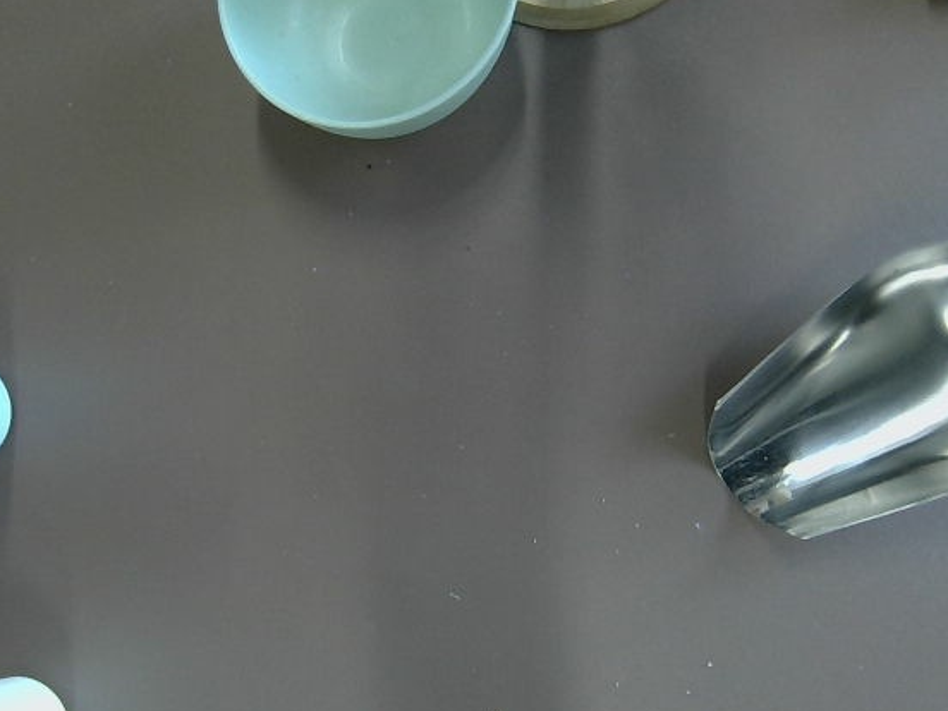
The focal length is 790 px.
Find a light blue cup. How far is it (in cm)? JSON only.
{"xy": [373, 66], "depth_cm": 39.2}
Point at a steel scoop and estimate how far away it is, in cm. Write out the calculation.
Pixel: (881, 413)
Endpoints: (843, 294), (913, 504)
Apparent size = √((913 − 843)² + (504 − 294)²) = 221 px
Physical size ≈ 9.3 cm
Depth = focal length × physical size / apparent size = 790 × 9.3 / 221 = 33.2 cm
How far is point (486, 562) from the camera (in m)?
0.38
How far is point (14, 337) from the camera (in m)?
0.42
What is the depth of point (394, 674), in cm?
38.2
